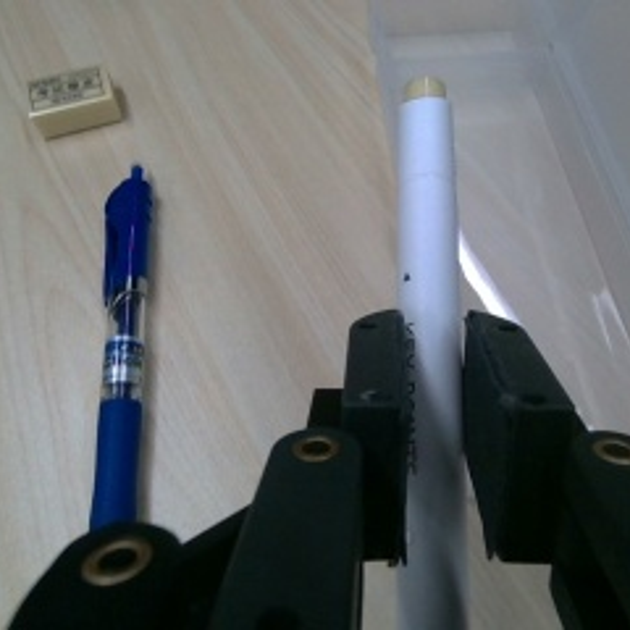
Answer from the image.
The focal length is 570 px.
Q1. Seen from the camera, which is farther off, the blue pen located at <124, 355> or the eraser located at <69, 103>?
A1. The eraser

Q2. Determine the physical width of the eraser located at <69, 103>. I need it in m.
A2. Approx. 0.032 m

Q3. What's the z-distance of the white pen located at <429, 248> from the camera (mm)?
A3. Approx. 101 mm

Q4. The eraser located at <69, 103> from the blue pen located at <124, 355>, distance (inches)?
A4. Approx. 4.5 in

